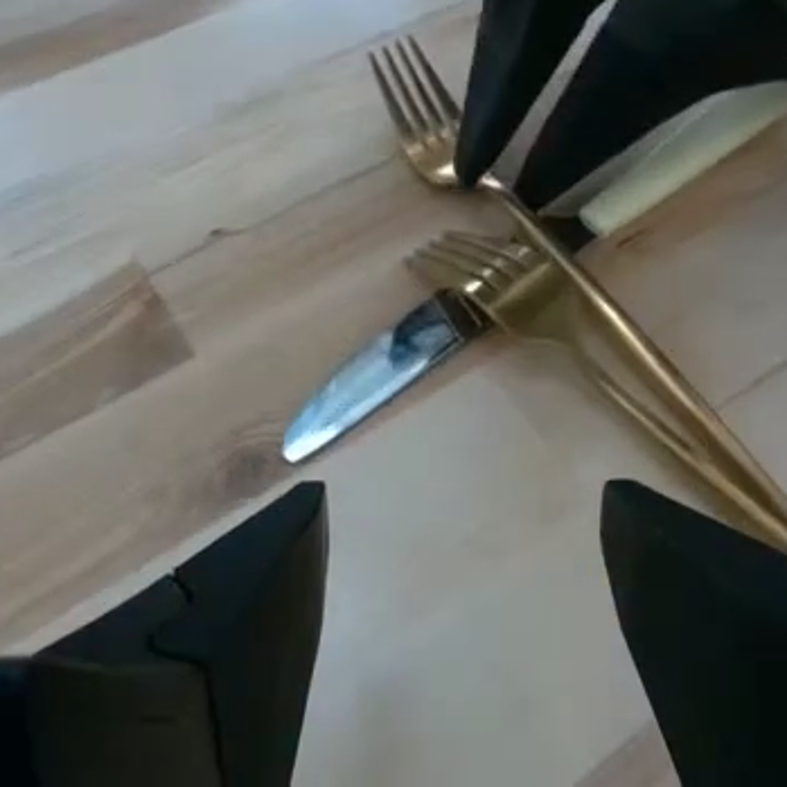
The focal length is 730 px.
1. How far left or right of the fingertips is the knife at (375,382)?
Just about 1.7 cm left.
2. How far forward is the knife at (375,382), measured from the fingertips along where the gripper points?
Close to 8.3 cm.
